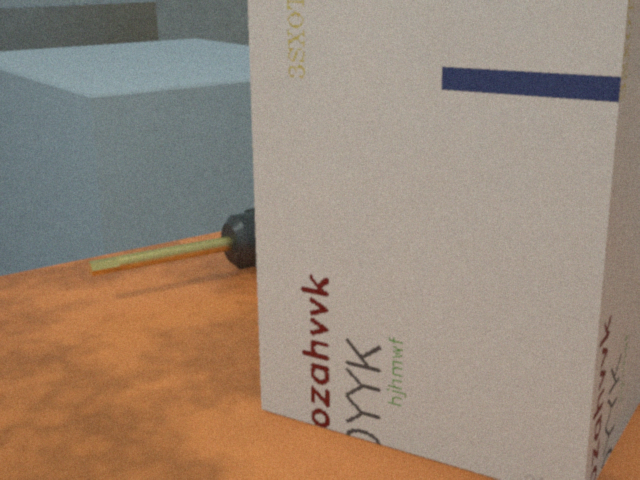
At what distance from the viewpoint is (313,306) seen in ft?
0.736

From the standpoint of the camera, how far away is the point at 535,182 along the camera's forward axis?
186 millimetres

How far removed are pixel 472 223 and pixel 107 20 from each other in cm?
305.9

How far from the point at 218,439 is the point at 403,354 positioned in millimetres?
54

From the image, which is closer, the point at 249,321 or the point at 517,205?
the point at 517,205

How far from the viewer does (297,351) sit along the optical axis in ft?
0.757

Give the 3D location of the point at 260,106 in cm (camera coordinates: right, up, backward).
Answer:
(-1.4, 3.2, -21.7)

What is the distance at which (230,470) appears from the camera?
21.5 cm

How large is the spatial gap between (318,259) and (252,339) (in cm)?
7.7

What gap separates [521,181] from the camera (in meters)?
0.187

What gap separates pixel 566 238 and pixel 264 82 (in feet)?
0.261

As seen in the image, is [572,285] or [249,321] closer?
[572,285]

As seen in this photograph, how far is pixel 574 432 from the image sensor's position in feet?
0.643

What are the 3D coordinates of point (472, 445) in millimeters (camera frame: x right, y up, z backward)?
(36, -48, -211)

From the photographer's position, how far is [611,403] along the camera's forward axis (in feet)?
0.691

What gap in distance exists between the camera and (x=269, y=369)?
0.779 ft

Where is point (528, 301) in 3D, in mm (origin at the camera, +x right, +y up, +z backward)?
(45, -13, -193)

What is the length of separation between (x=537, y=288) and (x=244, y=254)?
0.550ft

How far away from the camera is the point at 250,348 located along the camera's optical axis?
282 millimetres

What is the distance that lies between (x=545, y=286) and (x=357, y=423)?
0.211ft
